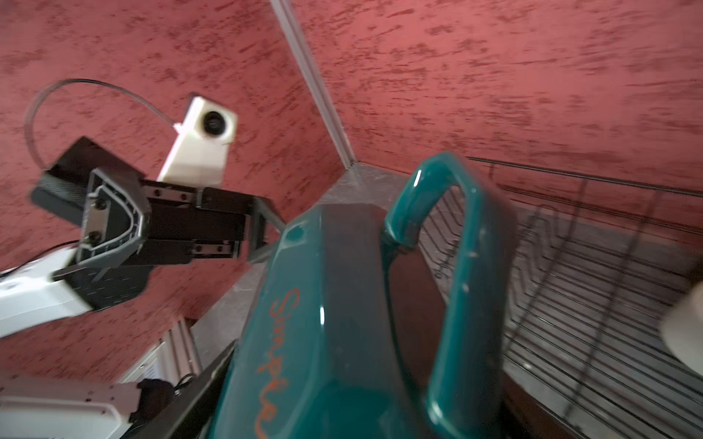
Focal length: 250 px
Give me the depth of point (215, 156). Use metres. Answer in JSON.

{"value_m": 0.240}

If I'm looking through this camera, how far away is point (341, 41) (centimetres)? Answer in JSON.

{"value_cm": 61.5}

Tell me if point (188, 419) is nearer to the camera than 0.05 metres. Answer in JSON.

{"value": false}

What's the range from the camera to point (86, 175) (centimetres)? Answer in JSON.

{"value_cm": 22.3}

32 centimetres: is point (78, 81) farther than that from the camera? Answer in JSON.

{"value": true}

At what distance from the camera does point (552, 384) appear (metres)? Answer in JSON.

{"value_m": 0.339}

